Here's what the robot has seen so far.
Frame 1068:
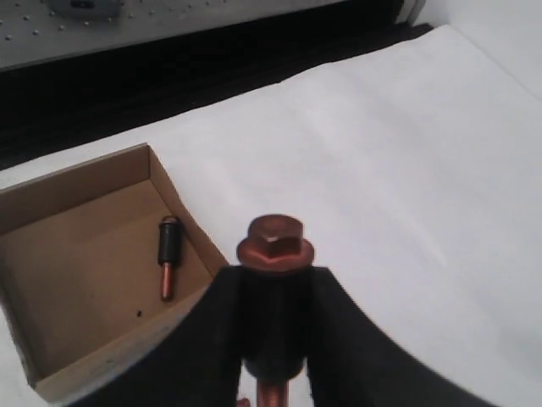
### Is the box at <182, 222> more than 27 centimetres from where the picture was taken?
Yes

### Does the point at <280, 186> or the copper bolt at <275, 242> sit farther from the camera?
The point at <280, 186>

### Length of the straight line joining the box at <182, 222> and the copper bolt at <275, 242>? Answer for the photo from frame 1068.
Roughly 31 centimetres

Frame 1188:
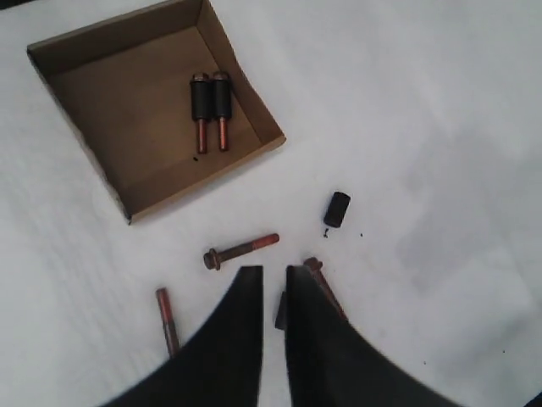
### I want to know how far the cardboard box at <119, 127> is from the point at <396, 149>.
Roughly 30 centimetres

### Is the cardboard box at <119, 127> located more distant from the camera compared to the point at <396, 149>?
No

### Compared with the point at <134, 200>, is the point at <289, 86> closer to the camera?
No

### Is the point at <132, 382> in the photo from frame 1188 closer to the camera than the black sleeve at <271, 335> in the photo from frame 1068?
No

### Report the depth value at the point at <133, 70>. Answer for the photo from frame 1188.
Roughly 39 centimetres

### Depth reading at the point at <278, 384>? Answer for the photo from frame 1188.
Roughly 40 centimetres

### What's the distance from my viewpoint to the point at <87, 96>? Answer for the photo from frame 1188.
Roughly 38 centimetres

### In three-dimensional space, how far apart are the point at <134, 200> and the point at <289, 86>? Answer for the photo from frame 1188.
Roughly 21 centimetres

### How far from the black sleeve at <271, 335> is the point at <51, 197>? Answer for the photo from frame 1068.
Roughly 34 centimetres

